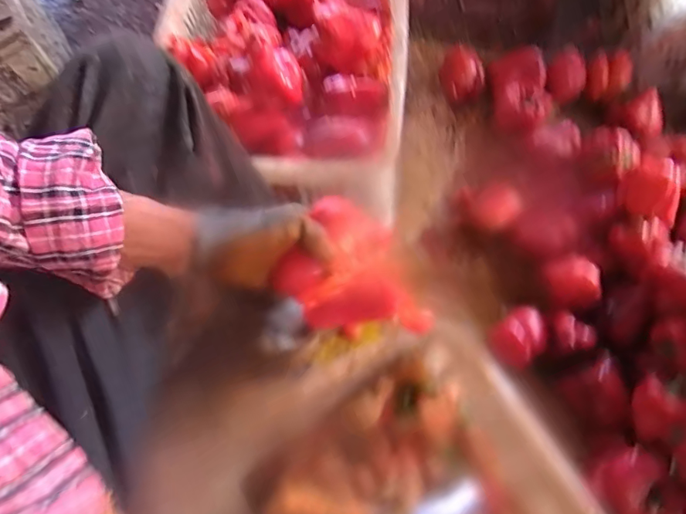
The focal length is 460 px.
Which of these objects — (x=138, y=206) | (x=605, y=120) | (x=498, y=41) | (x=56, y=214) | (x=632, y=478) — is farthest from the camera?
(x=498, y=41)

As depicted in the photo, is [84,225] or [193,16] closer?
[84,225]

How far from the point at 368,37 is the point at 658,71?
25.30 inches

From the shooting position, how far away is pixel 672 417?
57.7cm

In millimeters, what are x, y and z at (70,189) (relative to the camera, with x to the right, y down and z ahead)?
(-177, -44, 300)

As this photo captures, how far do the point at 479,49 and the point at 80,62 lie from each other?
0.953 meters

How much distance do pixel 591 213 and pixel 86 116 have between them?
674 millimetres

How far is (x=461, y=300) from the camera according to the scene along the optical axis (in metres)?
0.807

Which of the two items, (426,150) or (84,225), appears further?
(426,150)

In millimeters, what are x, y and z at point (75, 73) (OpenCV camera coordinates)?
(-202, -139, 350)

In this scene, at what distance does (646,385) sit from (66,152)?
0.705 metres

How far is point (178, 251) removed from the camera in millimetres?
359

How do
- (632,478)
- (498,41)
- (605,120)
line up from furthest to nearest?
(498,41) > (605,120) > (632,478)

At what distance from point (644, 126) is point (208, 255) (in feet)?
2.680

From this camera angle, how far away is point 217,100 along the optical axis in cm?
58.6

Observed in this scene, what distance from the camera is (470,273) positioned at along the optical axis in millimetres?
794

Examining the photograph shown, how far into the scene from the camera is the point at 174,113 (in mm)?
384

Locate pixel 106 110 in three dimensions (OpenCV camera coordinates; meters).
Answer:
(-0.183, -0.113, 0.358)

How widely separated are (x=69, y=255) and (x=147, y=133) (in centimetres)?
12.7

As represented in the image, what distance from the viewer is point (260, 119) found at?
612 mm

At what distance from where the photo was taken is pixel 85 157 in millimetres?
307

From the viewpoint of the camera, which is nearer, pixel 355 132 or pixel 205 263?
pixel 205 263

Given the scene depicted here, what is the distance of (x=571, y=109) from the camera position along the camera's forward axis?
0.912 metres
